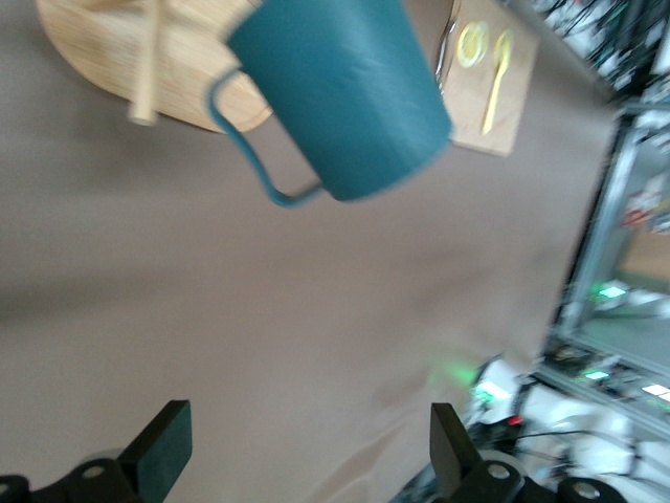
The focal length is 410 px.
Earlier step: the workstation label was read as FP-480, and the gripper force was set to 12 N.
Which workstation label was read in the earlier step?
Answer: The workstation label was read as FP-480.
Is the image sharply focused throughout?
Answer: No, the image is somewhat soft and blurred, particularly in the background.
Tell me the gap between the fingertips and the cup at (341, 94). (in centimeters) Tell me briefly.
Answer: The Euclidean distance from the gripper fingertips to the cup at (341, 94) is 13 cm.
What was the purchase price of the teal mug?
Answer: The purchase price of the mug cannot be determined from the photo.
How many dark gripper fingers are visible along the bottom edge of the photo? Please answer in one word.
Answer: Two.
